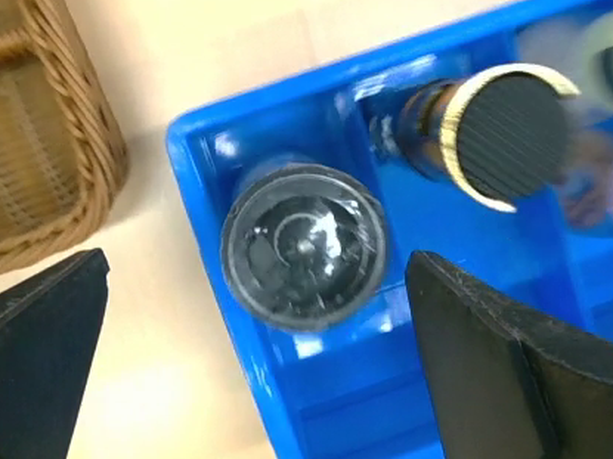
Which is more close to camera, the silver-lidded jar or the wicker basket?
the silver-lidded jar
I'm wondering whether the silver-lidded jar is less wide than 10 cm.
yes
